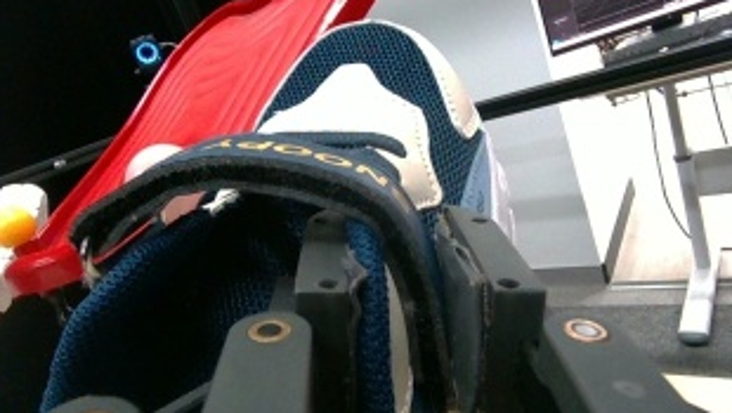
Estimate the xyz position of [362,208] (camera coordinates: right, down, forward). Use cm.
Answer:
(-0.1, 0.0, 8.9)

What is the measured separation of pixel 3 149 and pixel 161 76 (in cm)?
91.1

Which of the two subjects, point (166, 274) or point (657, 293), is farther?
point (657, 293)

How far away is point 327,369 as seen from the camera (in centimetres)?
7.5

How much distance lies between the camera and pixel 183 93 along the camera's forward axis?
1.423 ft

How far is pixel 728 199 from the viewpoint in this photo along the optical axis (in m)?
1.889

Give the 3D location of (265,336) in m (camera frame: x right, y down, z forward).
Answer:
(-0.014, 0.018, 0.070)

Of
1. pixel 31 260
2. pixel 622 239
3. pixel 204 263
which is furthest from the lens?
pixel 622 239

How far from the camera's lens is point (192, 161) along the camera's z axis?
3.56 inches

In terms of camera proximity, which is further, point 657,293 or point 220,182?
point 657,293

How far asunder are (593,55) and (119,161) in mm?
1450

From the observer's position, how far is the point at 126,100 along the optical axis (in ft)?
4.543

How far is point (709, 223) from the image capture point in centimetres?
170.6

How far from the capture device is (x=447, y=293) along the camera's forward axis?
0.092 metres

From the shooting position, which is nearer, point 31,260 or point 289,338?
point 289,338

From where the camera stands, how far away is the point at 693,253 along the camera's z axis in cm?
161.1

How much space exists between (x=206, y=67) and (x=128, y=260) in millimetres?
375

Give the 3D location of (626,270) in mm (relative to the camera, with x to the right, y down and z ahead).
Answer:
(895, 221, 1778)

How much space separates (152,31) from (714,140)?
5.524 feet

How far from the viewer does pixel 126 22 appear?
1.415 meters

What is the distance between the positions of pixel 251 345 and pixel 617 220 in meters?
2.116

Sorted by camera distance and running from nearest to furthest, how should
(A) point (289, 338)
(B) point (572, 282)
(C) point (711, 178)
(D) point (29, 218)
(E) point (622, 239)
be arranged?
(A) point (289, 338) → (D) point (29, 218) → (C) point (711, 178) → (B) point (572, 282) → (E) point (622, 239)
